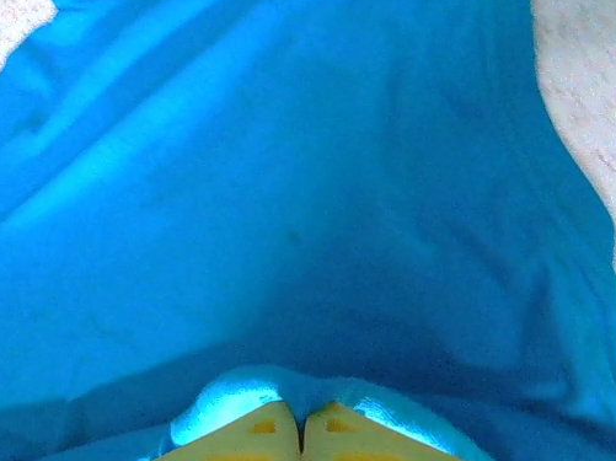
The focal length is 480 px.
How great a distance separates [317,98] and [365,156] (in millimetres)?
42

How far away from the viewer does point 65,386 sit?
1.078 feet

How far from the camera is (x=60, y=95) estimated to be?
0.329 m

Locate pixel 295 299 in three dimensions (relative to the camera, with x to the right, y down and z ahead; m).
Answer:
(-0.007, 0.038, 0.266)

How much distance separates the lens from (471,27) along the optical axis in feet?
0.762

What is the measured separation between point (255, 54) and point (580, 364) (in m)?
0.228

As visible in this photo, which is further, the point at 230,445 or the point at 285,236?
the point at 285,236

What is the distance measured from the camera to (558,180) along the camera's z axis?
0.713 feet

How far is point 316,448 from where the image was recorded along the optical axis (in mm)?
71

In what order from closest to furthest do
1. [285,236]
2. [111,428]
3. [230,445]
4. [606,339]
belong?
[230,445], [606,339], [285,236], [111,428]

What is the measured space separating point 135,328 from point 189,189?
9.9 cm

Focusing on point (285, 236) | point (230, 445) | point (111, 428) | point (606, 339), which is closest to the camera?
point (230, 445)

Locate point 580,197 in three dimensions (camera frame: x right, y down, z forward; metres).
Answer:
(0.120, -0.015, 0.214)

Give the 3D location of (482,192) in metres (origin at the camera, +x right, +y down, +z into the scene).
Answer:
(0.082, -0.018, 0.230)

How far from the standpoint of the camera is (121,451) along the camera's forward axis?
0.275m

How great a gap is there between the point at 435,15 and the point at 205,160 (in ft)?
0.477

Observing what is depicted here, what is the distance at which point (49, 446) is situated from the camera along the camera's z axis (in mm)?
330

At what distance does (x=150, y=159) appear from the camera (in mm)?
298

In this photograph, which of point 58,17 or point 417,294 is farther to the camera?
point 58,17

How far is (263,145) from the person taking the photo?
0.893 feet

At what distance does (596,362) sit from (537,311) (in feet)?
0.102

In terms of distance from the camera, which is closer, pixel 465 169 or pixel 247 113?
pixel 465 169

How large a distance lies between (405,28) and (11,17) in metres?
0.305
